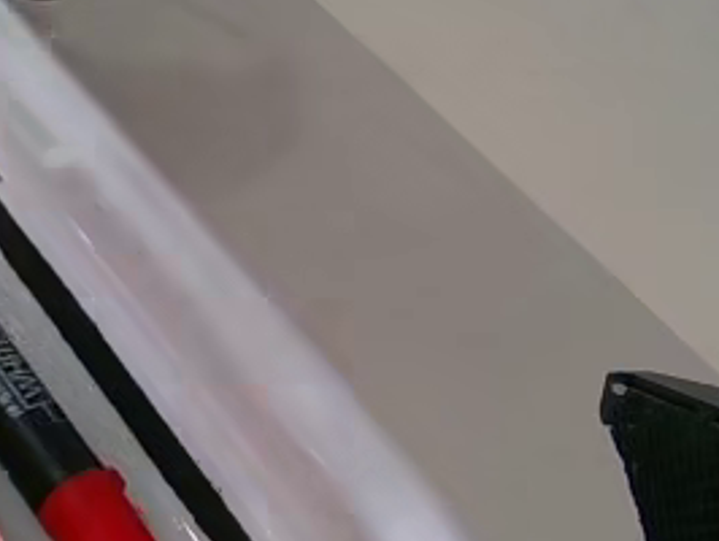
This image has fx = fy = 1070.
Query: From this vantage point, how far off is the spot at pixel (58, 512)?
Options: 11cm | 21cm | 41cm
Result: 21cm
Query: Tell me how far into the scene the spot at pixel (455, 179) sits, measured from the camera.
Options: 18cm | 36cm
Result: 36cm
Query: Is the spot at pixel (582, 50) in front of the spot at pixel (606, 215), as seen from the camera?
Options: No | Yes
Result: No
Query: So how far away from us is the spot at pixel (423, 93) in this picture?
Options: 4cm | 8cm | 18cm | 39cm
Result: 39cm
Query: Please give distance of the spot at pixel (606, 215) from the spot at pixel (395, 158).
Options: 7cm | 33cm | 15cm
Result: 7cm
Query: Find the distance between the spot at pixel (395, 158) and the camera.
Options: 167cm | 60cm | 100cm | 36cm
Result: 36cm
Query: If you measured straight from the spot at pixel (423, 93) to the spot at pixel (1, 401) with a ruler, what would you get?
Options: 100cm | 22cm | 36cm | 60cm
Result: 22cm
